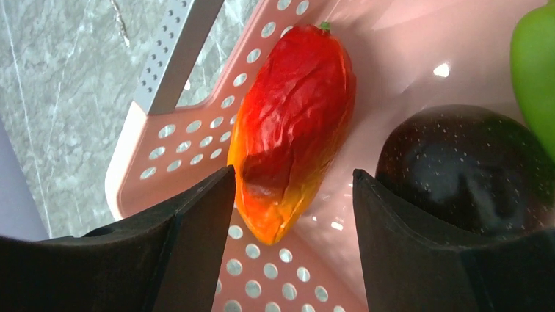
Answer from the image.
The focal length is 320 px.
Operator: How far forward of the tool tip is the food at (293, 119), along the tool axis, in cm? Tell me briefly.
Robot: 1.2cm forward.
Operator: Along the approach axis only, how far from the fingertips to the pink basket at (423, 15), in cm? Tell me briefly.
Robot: 5.7cm along the approach axis.
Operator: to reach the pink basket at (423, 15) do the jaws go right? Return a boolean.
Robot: True
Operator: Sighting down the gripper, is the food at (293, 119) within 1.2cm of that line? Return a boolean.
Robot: False
